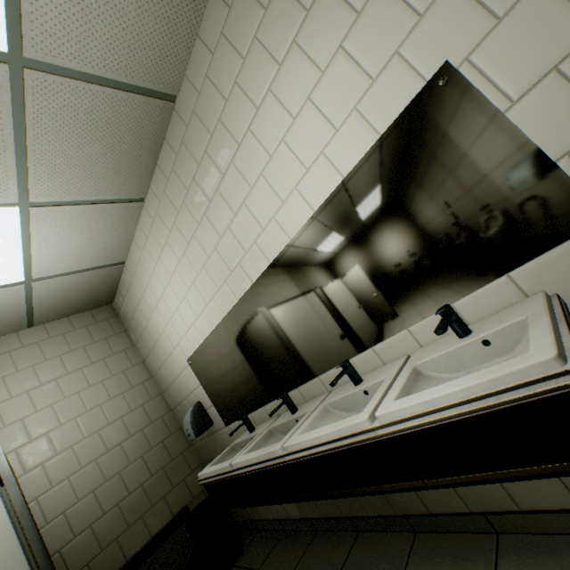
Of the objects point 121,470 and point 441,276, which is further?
point 121,470

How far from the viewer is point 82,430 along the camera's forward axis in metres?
3.09

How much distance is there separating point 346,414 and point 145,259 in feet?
8.36

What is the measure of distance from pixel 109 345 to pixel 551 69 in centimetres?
446

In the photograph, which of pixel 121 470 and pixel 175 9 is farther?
pixel 121 470

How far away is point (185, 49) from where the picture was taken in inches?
72.5

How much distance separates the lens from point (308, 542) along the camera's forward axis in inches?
92.4

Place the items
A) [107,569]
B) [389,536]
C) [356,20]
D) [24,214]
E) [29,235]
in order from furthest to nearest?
[107,569] → [29,235] → [24,214] → [389,536] → [356,20]

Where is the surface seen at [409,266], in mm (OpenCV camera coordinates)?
(608, -89, 1395)

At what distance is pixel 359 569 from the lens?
1800mm

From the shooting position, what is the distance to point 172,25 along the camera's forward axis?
5.54 feet

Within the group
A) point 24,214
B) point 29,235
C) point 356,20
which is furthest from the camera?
point 29,235

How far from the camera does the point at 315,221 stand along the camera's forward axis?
64.9 inches

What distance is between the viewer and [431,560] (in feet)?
5.10

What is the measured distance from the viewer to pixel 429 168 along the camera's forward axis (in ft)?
4.04

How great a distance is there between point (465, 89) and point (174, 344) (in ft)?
10.4

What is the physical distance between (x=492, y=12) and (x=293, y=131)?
903 millimetres

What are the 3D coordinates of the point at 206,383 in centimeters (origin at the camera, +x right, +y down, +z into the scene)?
(-82, 102, 296)

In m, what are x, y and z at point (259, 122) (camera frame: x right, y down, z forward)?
(-0.15, -0.97, 1.70)

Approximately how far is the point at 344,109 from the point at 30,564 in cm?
313

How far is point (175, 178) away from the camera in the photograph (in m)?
2.35

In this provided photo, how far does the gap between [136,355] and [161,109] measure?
3026 mm

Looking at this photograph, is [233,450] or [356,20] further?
[233,450]
